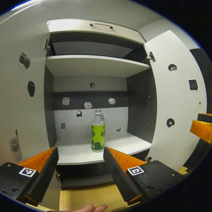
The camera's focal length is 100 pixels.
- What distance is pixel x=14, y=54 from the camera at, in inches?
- About 2.7 in from the camera.
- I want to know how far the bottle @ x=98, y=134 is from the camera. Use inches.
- Its depth is about 14.5 in.
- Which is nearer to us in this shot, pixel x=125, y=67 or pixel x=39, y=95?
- Pixel x=39, y=95 is closer.
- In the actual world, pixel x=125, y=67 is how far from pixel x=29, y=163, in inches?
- Close to 19.9 in.
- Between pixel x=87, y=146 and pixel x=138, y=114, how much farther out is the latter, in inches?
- Looks like 4.0 in.
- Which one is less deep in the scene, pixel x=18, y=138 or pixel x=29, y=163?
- Pixel x=29, y=163, I think.
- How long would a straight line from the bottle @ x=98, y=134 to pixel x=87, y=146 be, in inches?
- About 5.2 in.
